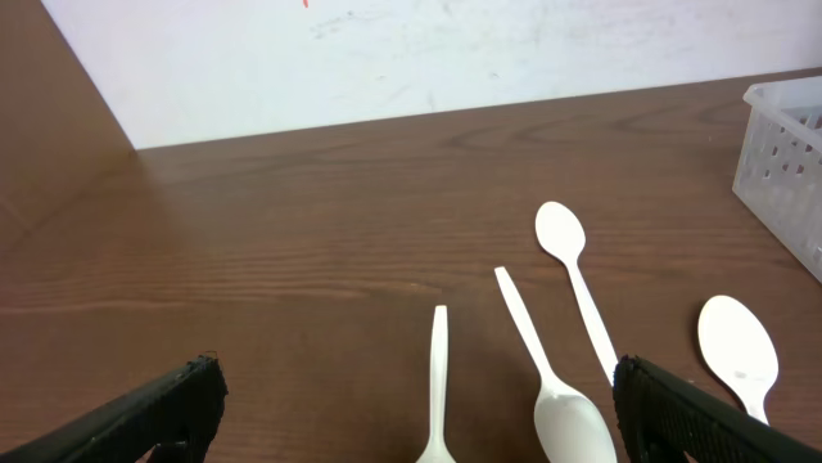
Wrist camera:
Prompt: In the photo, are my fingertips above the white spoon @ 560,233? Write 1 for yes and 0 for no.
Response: 0

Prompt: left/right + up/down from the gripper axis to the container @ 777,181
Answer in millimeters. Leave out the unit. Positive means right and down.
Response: 266, 28

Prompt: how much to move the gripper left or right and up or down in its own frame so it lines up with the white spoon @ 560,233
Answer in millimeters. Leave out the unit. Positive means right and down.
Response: 122, 82

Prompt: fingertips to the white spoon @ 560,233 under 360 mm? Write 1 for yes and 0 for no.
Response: 1

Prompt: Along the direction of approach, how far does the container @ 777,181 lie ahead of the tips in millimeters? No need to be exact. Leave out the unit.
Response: 217

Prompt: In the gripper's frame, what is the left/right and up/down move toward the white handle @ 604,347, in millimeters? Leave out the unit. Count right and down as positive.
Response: 122, 111

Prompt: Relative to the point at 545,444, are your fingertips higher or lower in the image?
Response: higher

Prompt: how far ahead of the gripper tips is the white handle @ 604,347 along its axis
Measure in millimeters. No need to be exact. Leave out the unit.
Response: 136

